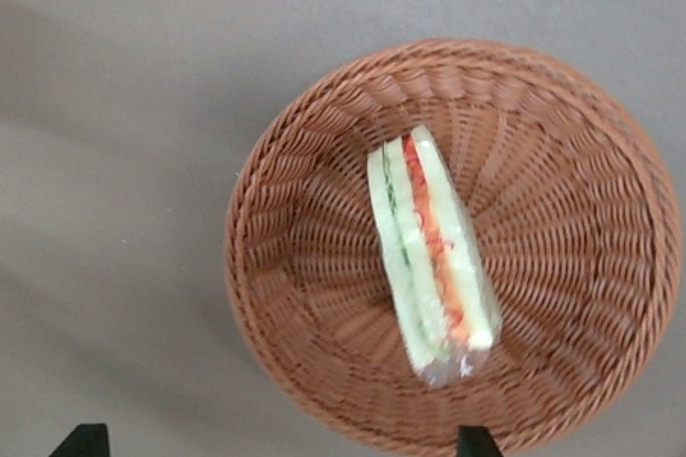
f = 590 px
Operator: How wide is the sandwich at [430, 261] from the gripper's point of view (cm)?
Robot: about 5.4 cm
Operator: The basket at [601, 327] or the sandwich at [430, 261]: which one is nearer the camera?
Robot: the sandwich
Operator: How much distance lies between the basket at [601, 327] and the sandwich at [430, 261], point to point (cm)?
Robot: about 15.1 cm
